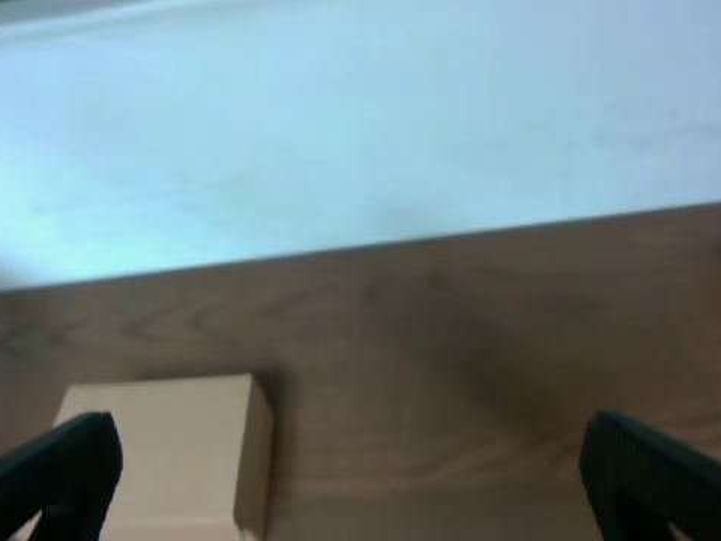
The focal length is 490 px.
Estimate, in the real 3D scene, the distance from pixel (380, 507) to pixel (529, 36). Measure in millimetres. The actual distance between pixel (380, 507) and pixel (529, 36) is close to 506 mm.
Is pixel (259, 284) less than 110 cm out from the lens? Yes
